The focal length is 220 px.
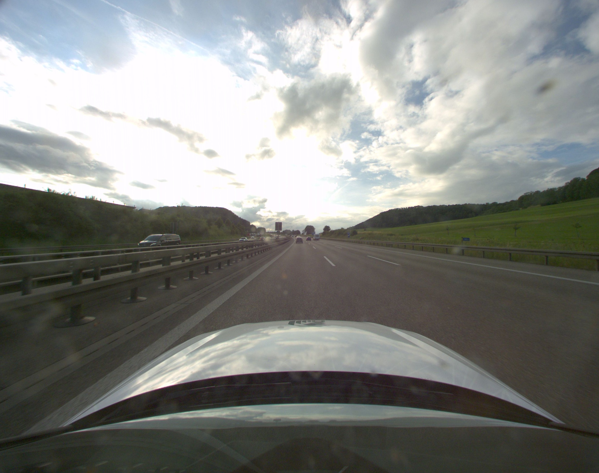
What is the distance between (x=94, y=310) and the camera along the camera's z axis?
14.5 ft

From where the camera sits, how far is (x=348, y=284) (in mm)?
7082

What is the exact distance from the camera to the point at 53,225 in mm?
24973

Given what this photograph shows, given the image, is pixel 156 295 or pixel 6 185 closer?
pixel 156 295

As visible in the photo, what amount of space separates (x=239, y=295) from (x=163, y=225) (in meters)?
46.1

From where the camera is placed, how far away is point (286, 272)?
31.0 ft

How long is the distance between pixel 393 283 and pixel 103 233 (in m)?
38.6

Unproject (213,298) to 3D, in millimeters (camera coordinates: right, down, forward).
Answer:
(-2172, 1525, 5422)

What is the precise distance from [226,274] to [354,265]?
20.6 ft

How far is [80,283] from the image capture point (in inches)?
158

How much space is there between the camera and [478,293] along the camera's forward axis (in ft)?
18.7

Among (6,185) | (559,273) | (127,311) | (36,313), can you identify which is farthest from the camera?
(6,185)

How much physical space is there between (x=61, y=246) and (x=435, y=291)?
34.1 m

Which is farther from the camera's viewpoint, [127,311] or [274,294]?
[274,294]

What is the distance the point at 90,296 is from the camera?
12.3 ft

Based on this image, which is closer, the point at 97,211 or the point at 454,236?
the point at 97,211

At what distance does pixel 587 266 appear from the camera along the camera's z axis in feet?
33.1

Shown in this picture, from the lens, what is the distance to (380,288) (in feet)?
21.3

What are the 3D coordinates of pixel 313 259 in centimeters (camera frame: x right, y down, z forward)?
(68, 160, 1482)

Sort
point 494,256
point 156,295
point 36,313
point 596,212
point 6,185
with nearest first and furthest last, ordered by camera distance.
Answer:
point 36,313, point 156,295, point 494,256, point 6,185, point 596,212

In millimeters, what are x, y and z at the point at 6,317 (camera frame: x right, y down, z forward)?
(-3608, 986, 2720)

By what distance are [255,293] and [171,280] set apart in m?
3.40

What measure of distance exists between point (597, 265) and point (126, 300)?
17841 millimetres
